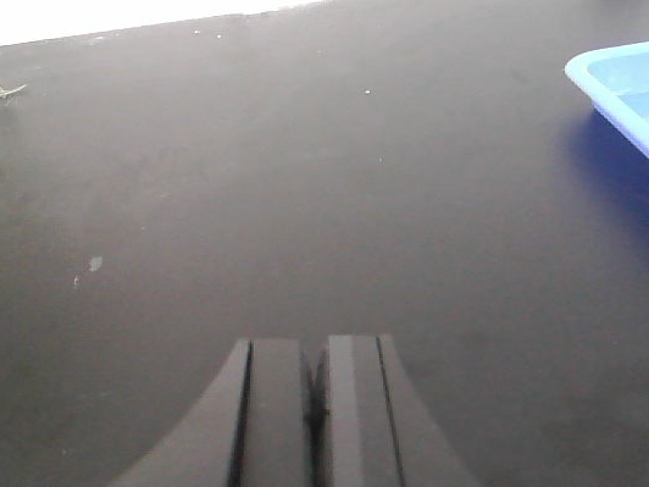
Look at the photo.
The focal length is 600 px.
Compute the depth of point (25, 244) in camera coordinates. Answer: approximately 396 millimeters
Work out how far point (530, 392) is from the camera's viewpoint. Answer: approximately 258 millimeters
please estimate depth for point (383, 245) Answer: approximately 347 millimeters
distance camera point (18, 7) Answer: approximately 730 millimeters
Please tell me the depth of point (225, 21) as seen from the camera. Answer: approximately 719 millimeters
